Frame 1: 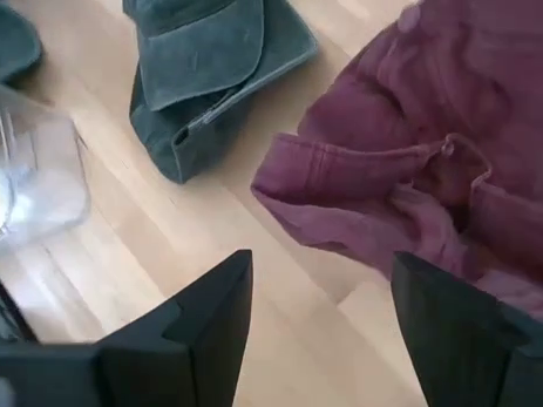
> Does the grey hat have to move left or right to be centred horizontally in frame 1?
right
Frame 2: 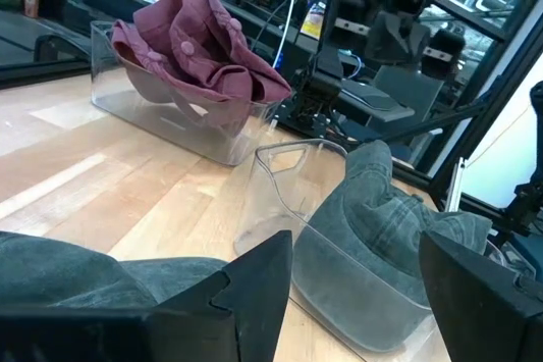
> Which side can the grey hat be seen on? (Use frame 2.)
right
